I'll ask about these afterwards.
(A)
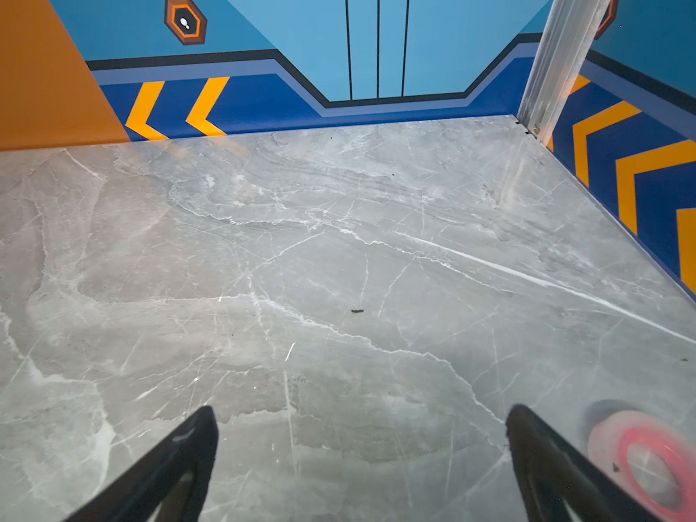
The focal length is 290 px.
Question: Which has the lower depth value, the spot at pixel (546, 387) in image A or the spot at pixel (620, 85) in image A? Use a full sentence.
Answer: Checking the spot at pixel (546, 387) in image A against the spot at pixel (620, 85) in image A, the one with less depth is the spot at pixel (546, 387) in image A.

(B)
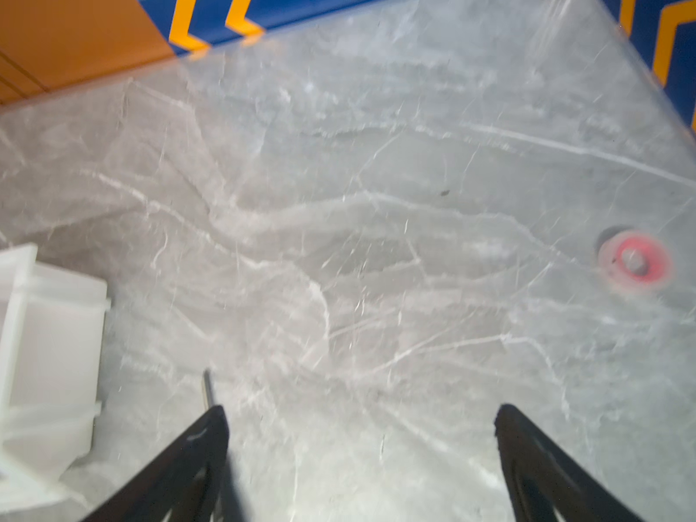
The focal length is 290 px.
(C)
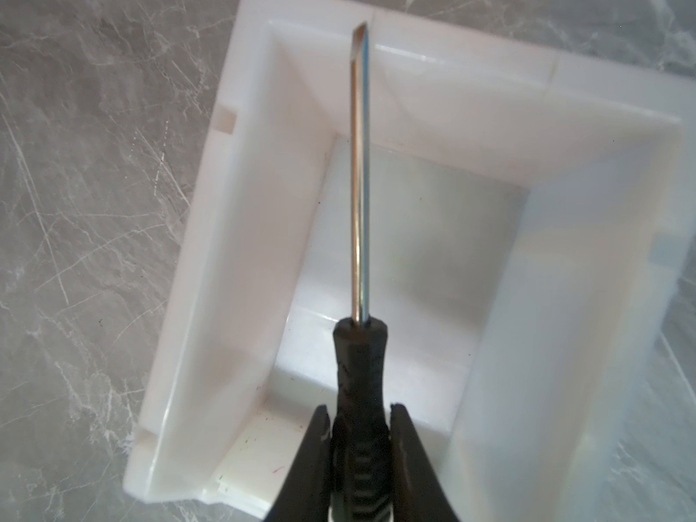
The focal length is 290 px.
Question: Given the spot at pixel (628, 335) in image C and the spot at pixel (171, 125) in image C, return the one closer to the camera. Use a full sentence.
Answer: Between the spot at pixel (628, 335) in image C and the spot at pixel (171, 125) in image C, the lens is nearest to the spot at pixel (628, 335) in image C.

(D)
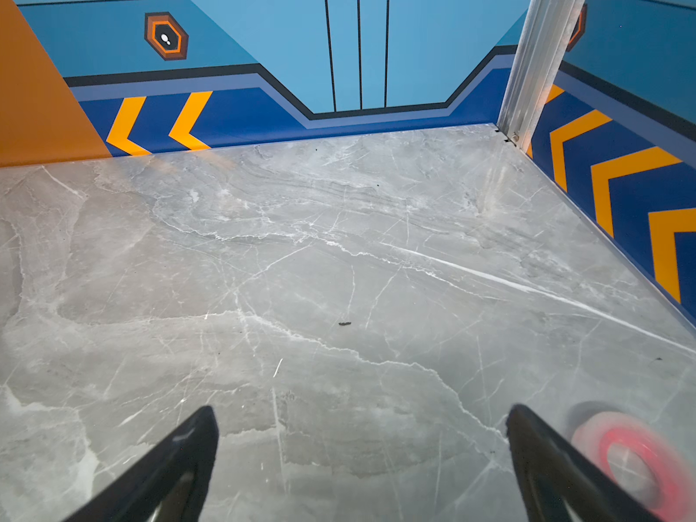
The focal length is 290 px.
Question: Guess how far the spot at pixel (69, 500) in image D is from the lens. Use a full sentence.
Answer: The depth of the spot at pixel (69, 500) in image D is 157 millimetres.

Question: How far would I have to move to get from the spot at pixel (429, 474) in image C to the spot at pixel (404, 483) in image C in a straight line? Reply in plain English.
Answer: Straight-line distance, the spot at pixel (429, 474) in image C to the spot at pixel (404, 483) in image C: 6 millimetres.

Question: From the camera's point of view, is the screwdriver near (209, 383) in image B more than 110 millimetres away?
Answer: yep

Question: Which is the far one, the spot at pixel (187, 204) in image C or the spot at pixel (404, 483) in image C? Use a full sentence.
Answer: Of the spot at pixel (187, 204) in image C and the spot at pixel (404, 483) in image C, the more remote from the camera is the spot at pixel (187, 204) in image C.

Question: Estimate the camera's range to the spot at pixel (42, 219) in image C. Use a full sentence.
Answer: The camera depth at the spot at pixel (42, 219) in image C is 200 millimetres.

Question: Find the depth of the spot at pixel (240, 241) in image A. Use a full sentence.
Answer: The spot at pixel (240, 241) in image A has a depth from the camera of 264 millimetres.

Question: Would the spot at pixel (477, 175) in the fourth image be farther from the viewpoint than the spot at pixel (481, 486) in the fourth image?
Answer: yep

